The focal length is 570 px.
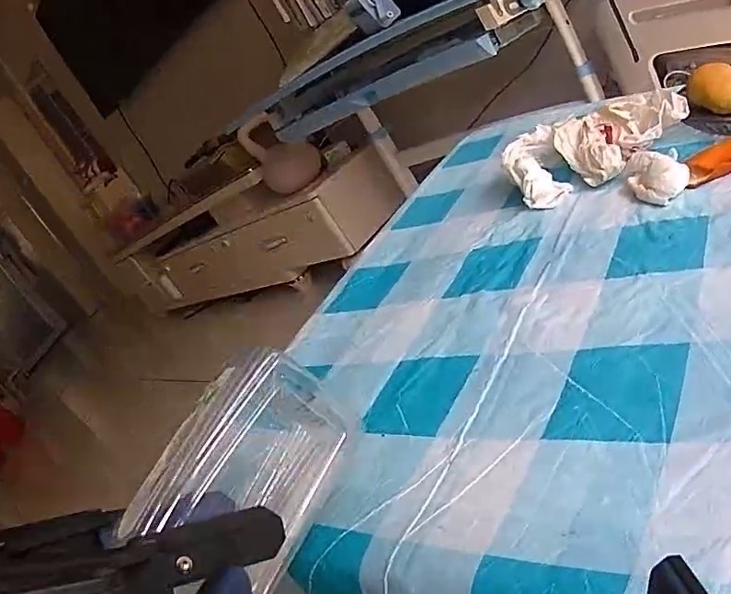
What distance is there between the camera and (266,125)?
5.096 feet

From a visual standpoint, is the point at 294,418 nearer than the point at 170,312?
Yes

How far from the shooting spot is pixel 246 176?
1.620m

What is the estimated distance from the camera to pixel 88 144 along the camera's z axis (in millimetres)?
2860

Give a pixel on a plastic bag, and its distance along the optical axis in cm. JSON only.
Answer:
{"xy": [611, 134], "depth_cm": 37.7}

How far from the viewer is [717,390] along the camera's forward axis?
0.596 feet

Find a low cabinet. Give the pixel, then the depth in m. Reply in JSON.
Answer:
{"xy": [248, 245], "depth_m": 1.811}

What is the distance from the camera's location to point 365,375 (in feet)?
1.091

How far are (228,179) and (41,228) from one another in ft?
11.107

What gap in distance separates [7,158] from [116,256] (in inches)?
82.36

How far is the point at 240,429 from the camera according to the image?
20.1 centimetres

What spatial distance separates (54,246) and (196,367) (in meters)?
3.261

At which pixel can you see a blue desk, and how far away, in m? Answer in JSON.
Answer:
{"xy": [414, 42], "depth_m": 0.935}

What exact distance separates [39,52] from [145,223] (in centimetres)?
125.3

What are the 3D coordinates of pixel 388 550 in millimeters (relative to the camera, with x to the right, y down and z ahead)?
(8, 99, 208)

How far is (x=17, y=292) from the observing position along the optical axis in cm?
446.8

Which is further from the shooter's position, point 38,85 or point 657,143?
point 38,85

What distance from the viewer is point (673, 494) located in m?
0.157

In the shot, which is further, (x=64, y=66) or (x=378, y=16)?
(x=64, y=66)

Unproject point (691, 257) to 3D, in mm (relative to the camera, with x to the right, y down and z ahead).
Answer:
(165, -28, 258)
